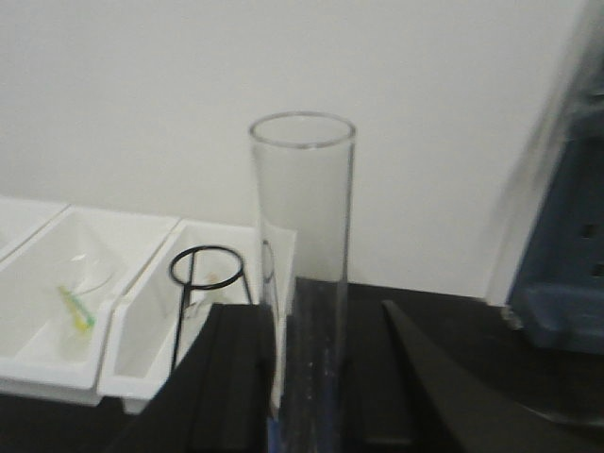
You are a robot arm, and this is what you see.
The estimated distance from the surface at (595, 58) to the surface at (518, 279) is 11.5 inches.
The actual distance between the surface at (29, 329) and the surface at (452, 368) is close to 22.8 inches.
In this image, the surface at (518, 279) is behind the surface at (323, 152) by roughly 21.2 inches.
The camera depth at the surface at (157, 369) is 20.0 inches.
Between the surface at (595, 58) and the surface at (452, 368), the object deeper in the scene is the surface at (595, 58).
The camera depth at the surface at (29, 329) is 21.3 inches.
Looking through the camera, the surface at (61, 18) is about 22.7 inches away.
